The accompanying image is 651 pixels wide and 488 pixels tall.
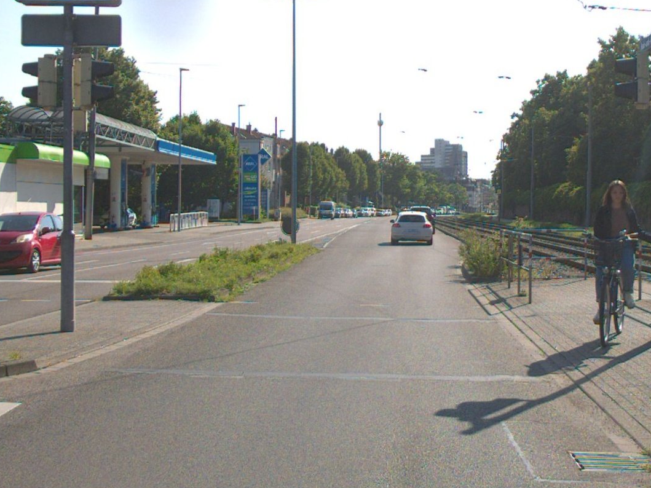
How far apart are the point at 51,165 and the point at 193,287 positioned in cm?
3116

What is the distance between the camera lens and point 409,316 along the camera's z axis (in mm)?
14282

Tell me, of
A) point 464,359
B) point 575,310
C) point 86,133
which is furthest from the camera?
point 86,133

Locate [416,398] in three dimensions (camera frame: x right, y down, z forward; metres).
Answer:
(0.74, 1.19, 8.03)

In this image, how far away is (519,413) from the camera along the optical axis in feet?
24.4

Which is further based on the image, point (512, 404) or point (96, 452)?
point (512, 404)

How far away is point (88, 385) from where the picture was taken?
8.55 metres

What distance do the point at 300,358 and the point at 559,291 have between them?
8389 mm

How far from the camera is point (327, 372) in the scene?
9273 millimetres

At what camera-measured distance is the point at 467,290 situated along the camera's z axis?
1846 centimetres

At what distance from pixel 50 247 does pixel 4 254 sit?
120 cm

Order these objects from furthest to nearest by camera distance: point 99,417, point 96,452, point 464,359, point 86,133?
point 86,133, point 464,359, point 99,417, point 96,452

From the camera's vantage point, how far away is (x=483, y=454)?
6.21 m

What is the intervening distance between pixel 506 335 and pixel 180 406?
5540mm

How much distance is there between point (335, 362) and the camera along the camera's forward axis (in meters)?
9.97

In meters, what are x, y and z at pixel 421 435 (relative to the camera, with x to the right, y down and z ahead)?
(0.65, 1.24, 6.79)

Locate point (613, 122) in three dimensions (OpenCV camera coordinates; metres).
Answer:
(23.11, -9.26, 78.55)

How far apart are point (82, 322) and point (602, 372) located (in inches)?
252

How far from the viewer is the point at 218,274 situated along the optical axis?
18710 millimetres

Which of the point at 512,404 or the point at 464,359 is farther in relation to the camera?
the point at 464,359

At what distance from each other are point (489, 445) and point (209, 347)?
16.0 ft

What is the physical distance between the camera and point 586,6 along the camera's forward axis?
2054 cm

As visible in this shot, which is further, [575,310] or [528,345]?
[575,310]
